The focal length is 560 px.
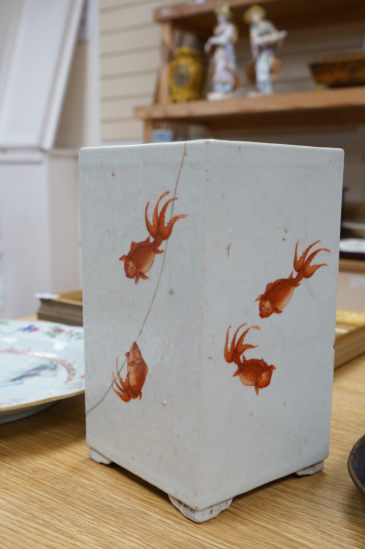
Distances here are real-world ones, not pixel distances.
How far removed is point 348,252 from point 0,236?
2483 mm

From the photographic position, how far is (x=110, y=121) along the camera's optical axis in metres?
2.99

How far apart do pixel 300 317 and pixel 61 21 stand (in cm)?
288

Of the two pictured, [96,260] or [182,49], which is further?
[182,49]

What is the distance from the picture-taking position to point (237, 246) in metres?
0.36

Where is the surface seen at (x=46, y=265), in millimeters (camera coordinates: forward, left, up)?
(2860, 703, 48)

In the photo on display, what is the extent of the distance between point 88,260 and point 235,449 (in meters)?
0.18

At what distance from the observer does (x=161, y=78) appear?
92.3 inches

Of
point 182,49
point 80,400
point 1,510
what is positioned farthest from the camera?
point 182,49

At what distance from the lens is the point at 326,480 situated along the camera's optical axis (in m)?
0.44

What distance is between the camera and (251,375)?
39cm

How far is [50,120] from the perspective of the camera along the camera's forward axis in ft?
9.34

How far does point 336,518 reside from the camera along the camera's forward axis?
1.26ft

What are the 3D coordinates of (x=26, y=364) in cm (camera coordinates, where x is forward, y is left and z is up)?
(63, 18, -10)

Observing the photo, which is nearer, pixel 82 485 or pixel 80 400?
pixel 82 485

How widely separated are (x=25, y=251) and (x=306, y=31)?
1706mm

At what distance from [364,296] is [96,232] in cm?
147

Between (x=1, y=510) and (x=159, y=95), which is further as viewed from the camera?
(x=159, y=95)

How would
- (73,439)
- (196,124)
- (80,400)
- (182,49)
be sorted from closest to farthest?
(73,439), (80,400), (182,49), (196,124)

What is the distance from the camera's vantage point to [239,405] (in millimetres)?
382

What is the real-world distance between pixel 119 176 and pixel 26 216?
268cm

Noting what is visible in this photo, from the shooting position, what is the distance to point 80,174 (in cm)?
42

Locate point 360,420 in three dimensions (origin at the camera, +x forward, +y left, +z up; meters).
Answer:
(0.56, -0.18, -0.15)
